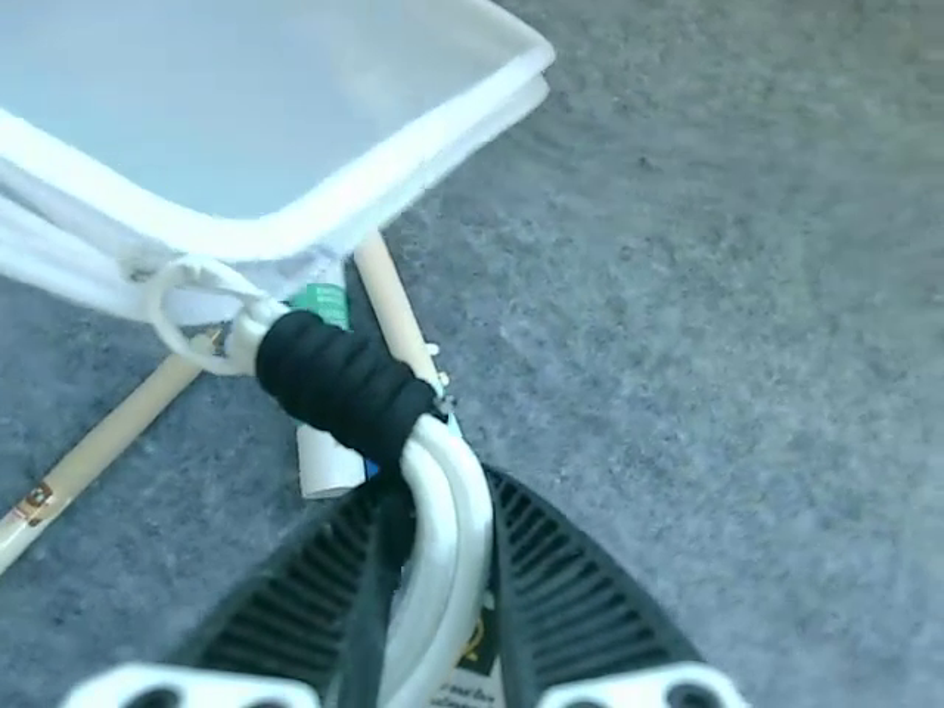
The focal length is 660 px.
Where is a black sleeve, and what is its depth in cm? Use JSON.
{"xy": [342, 384], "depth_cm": 11.2}
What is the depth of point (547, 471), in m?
0.224
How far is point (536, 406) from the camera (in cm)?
23.1
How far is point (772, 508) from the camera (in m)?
0.229
